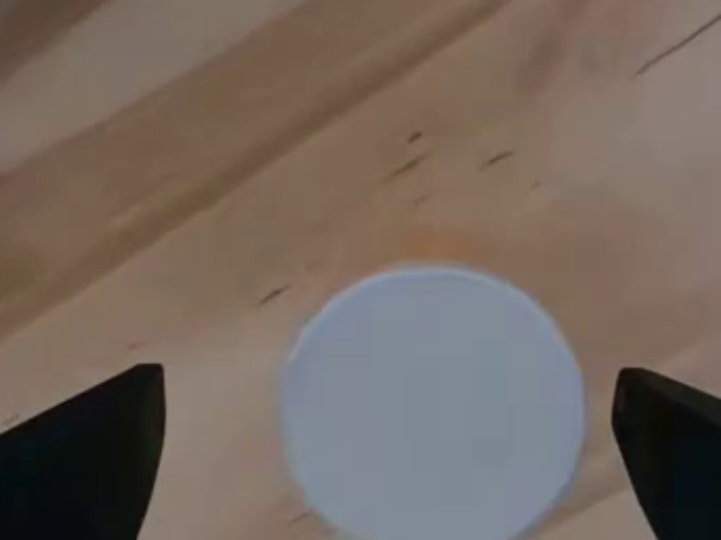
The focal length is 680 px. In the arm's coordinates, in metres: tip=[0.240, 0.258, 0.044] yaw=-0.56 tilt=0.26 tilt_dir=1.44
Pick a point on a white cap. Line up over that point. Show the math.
White cap: pixel (434, 408)
Spot straight below the gripper: (405, 404)
Gap right in the image ≈ 0.004 m
Gap up in the image ≈ 0.003 m
Image right, in the arm's axes = (cos(yaw), sin(yaw)) = (cos(-0.56), sin(-0.56)) = (0.847, -0.531)
Image up, in the arm's axes = (-sin(yaw), cos(yaw)) = (0.531, 0.847)
Move = gap right * image right + gap up * image up = 0.004 * (0.847, -0.531) + 0.003 * (0.531, 0.847) = (0.005, 0.000) m
Goal = tip + move = (0.240, 0.258) + (0.005, 0.000) = (0.245, 0.258) m
Length of the move = sqrt(0.005^2 + 0.000^2) = 0.005 m
Lined up already (within 0.02 m)? 0.005 < 0.02, so yes
